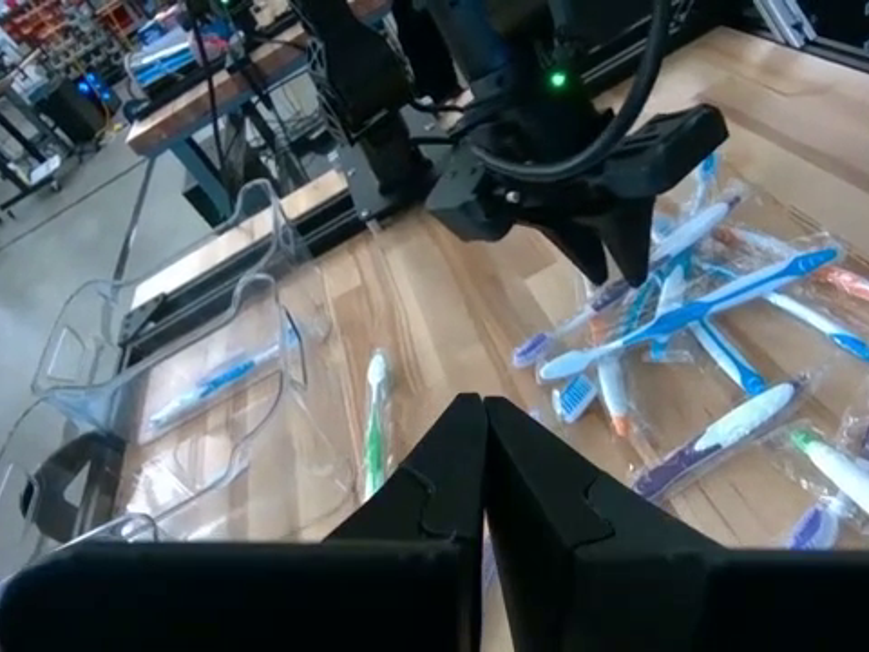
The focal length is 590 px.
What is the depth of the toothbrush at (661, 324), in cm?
35.0
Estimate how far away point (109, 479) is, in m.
0.532
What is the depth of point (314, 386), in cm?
50.3
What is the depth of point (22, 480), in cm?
47.4
